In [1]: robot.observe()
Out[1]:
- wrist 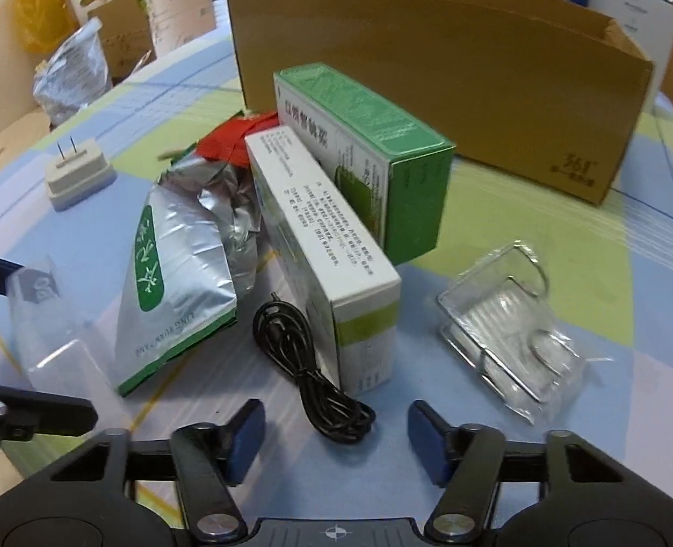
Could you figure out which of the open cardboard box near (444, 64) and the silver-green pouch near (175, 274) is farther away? the open cardboard box
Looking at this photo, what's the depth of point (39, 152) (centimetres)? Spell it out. thirty-five centimetres
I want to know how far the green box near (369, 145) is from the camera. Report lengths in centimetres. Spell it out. fourteen centimetres
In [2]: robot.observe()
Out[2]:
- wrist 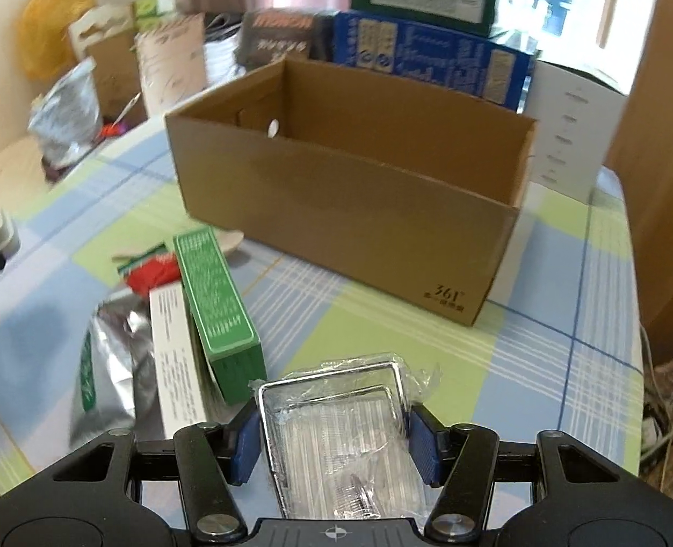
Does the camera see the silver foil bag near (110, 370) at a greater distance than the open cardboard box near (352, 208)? no
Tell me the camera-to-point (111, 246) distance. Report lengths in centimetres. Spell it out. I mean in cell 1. twenty-four centimetres
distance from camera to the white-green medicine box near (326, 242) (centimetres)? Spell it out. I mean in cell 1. thirteen centimetres
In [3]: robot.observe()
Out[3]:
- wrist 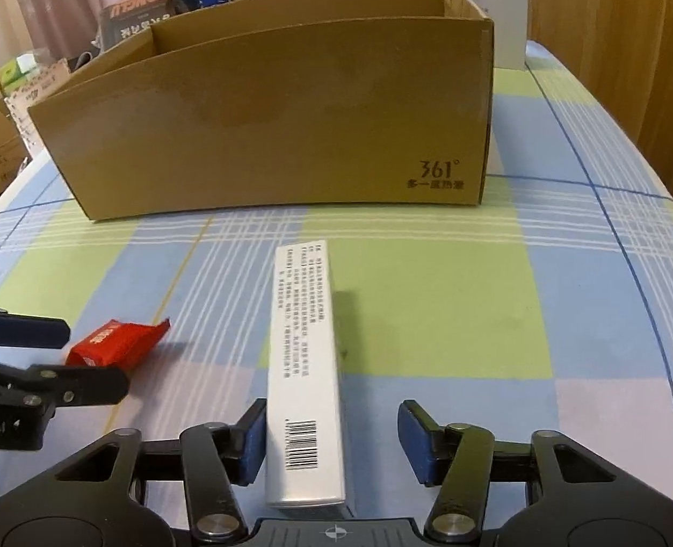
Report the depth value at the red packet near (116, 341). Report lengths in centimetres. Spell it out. seventeen centimetres
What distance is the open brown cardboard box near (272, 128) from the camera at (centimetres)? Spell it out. twenty-three centimetres
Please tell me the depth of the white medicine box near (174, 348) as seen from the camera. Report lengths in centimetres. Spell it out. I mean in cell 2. twenty-two centimetres
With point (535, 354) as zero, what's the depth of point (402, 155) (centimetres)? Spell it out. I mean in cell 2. sixteen centimetres
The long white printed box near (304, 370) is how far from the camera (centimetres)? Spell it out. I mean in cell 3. thirteen centimetres
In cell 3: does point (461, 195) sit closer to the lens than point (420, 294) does no
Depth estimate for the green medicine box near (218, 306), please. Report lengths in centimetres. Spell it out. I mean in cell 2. twenty-one centimetres
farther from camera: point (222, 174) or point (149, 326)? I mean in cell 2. point (222, 174)
